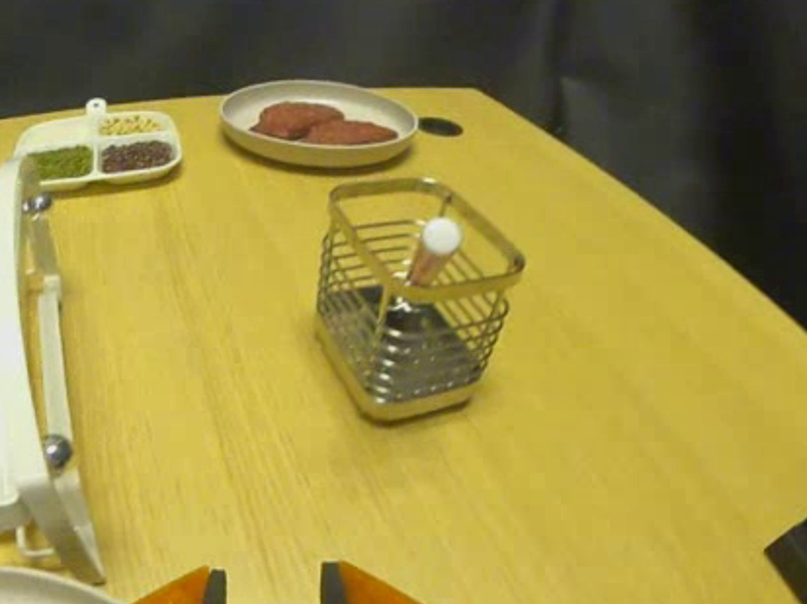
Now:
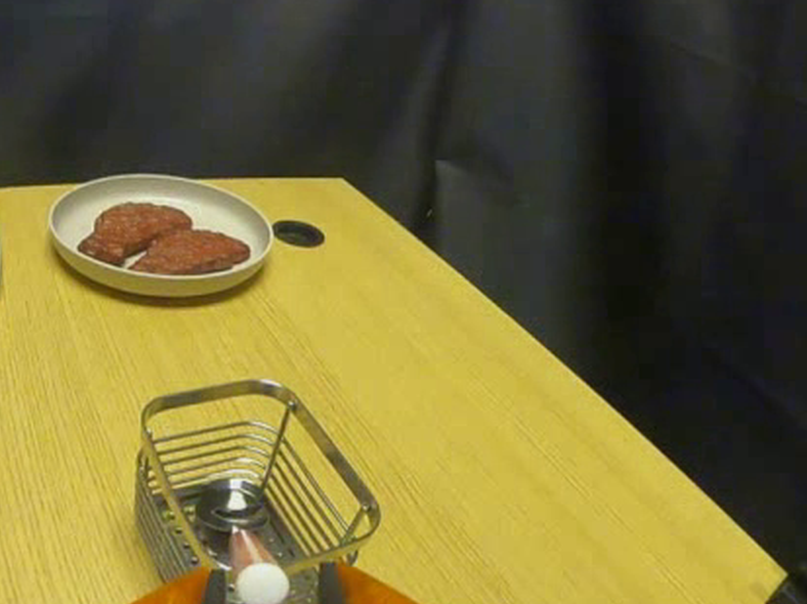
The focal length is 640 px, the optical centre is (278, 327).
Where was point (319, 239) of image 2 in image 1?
[459, 131]
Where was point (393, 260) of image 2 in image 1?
[528, 149]
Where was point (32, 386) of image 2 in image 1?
[221, 234]
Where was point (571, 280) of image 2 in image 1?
[696, 178]
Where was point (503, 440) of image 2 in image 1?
[628, 281]
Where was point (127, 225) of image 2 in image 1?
[288, 117]
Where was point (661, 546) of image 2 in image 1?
[772, 374]
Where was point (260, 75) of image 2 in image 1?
[392, 4]
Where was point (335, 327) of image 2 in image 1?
[478, 195]
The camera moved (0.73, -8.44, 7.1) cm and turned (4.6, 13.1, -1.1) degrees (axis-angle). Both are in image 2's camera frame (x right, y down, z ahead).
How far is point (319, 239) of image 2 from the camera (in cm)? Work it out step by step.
Match in image 1: (459, 131)
Lens distortion: too large to triangulate
Estimated depth ~ 62.1 cm
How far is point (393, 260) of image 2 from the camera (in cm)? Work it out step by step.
Match in image 1: (528, 149)
Lens distortion: too large to triangulate
Estimated depth ~ 60.7 cm
